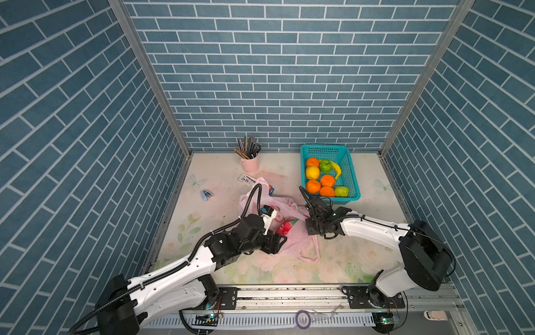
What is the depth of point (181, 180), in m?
1.133
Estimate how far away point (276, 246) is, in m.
0.670
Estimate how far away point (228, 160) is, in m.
1.216
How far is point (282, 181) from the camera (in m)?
1.115
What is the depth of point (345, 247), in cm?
87.7
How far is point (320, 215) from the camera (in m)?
0.700
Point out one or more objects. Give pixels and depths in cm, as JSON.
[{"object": "green pepper in basket", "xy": [326, 165], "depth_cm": 109.7}, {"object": "small blue clip", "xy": [205, 194], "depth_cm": 102.3}, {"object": "pink pencil cup", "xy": [250, 166], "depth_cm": 108.1}]
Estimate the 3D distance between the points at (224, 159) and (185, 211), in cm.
36.6
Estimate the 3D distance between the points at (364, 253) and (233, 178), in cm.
71.8
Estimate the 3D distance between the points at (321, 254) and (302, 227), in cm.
14.0
